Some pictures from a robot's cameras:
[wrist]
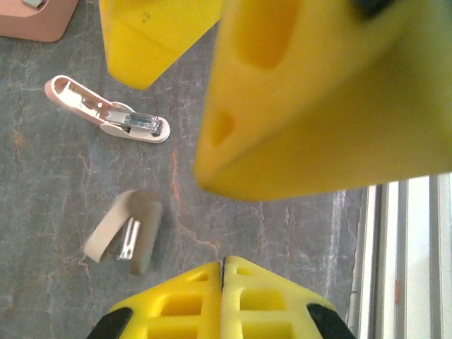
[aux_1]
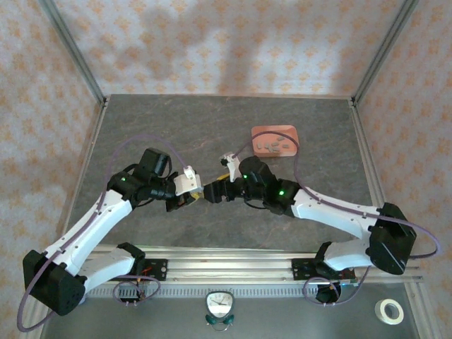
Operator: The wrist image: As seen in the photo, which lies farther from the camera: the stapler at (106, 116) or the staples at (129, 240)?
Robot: The stapler
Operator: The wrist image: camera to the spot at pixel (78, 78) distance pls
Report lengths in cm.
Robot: Approximately 31.5 cm
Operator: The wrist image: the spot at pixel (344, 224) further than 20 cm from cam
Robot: Yep
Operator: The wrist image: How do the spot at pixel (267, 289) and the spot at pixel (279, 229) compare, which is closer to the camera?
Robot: The spot at pixel (267, 289)
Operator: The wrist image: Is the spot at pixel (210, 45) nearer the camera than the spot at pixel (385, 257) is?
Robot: Nope
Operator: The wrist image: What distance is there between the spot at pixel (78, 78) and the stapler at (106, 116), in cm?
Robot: Approximately 8.2 cm
